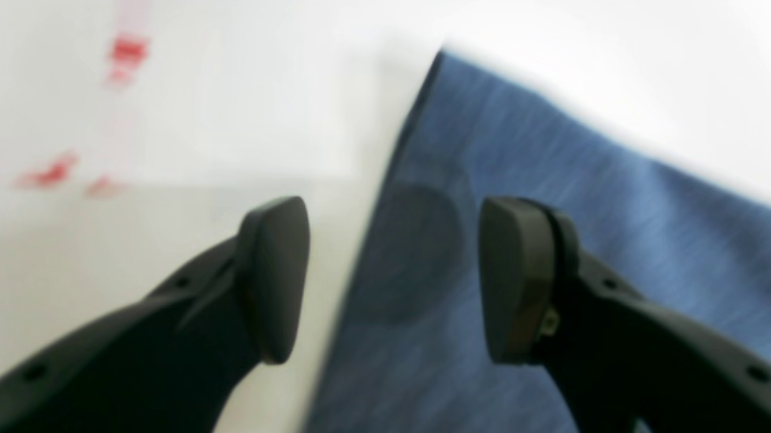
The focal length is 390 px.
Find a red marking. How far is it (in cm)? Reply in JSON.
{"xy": [43, 179], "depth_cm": 10.5}
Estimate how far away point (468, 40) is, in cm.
13.0
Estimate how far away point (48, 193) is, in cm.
10.5
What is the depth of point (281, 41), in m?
0.118
